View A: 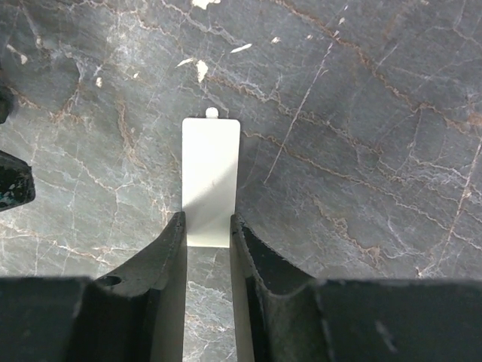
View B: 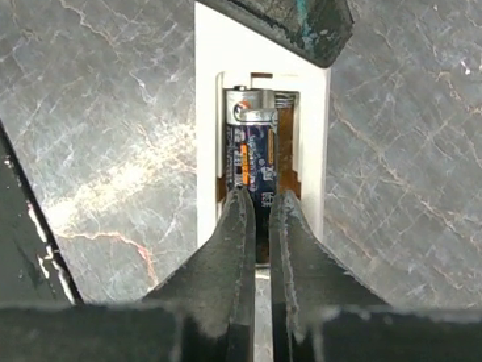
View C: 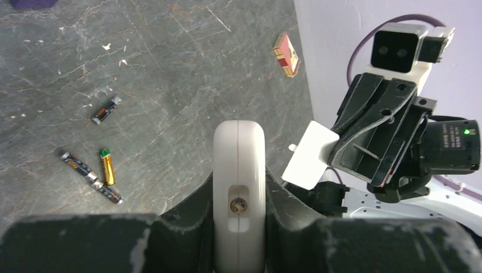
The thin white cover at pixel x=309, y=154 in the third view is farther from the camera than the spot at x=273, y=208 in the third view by 0.10 m.
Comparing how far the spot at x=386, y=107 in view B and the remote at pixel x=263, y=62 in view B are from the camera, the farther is the spot at x=386, y=107 in view B.
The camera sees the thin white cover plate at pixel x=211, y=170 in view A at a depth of 0.14 m.
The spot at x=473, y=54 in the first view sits 0.13 m from the camera.
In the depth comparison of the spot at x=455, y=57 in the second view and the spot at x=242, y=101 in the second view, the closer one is the spot at x=242, y=101 in the second view.
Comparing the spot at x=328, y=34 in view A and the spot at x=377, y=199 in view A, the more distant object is the spot at x=377, y=199 in view A.
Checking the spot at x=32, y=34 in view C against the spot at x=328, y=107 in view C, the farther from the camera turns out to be the spot at x=328, y=107 in view C.
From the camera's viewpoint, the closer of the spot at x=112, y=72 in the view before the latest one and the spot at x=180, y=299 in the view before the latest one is the spot at x=180, y=299 in the view before the latest one.
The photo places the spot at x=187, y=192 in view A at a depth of 0.15 m.
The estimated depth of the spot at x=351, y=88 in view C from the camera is 0.25 m.
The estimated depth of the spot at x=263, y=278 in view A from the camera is 0.08 m.
